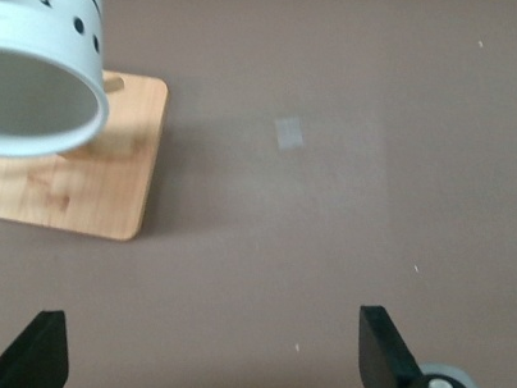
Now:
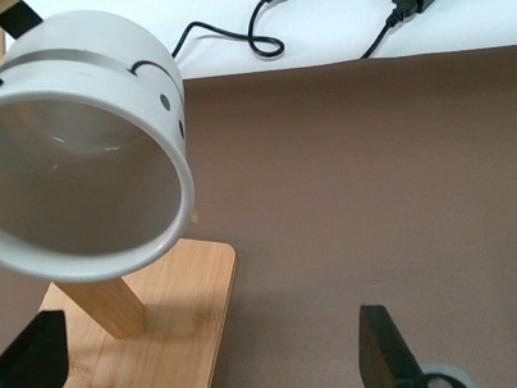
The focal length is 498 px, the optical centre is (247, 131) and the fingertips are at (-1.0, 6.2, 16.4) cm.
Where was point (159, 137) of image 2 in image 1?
[73, 71]
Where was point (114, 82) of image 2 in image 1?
[29, 21]
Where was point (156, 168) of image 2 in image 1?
[75, 82]
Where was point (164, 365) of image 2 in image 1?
[108, 180]
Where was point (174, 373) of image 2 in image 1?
[117, 186]
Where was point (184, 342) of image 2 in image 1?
[124, 163]
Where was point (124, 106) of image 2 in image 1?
[40, 49]
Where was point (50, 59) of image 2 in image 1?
out of view
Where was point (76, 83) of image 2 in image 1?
out of view
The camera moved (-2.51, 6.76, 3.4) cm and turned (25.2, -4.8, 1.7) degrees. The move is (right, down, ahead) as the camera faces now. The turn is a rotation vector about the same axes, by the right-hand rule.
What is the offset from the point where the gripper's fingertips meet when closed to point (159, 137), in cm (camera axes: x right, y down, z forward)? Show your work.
In image 1: (73, 71)
Lens distortion: small
Corrected for the turn = (73, 71) rotated by (-25.2, 4.8, -1.7) degrees = (114, 300)
Shift in y = 300 − 137 = 163 px
Pixels from centre = 300 − 131 = 169 px
Depth = (focal length × move down − pixels from centre × move ahead) ÷ shift = (498 × 6.76 − 169 × 3.4) ÷ 163 = (3366.48 − 574.6) ÷ 163 = 2791.88 ÷ 163 = 17.1 cm
Right of the camera = (x − centre x) × depth ÷ focal length = (159 − 247) × 17.1 ÷ 498 = -3.0 cm
Down from the camera = (y − centre y) × depth ÷ focal length = (137 − 131) × 17.1 ÷ 498 = 0.2 cm
Offset = (right, down, depth) − fingertips = (-3.0, 0.2, 17.1) − (-1.0, 6.2, 16.4) = (-2.0, -6.0, 0.7) cm
Between the fingers? no
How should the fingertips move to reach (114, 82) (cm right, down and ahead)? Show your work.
In image 1: (29, 21)
Lens distortion: small
Corrected for the turn = (29, 21) rotated by (-25.2, 4.8, -1.7) degrees = (77, 250)
Shift in y = 250 − 82 = 168 px
Pixels from centre = 250 − 131 = 119 px
Depth = (focal length × move down − pixels from centre × move ahead) ÷ shift = (498 × 6.76 − 119 × 3.4) ÷ 168 = (3366.48 − 404.6) ÷ 168 = 2961.88 ÷ 168 = 17.6 cm
Right of the camera = (x − centre x) × depth ÷ focal length = (114 − 247) × 17.6 ÷ 498 = -4.7 cm
Down from the camera = (y − centre y) × depth ÷ focal length = (82 − 131) × 17.6 ÷ 498 = -1.7 cm
Offset = (right, down, depth) − fingertips = (-4.7, -1.7, 17.6) − (-1.0, 6.2, 16.4) = (-3.7, -7.9, 1.2) cm
Between the fingers? no
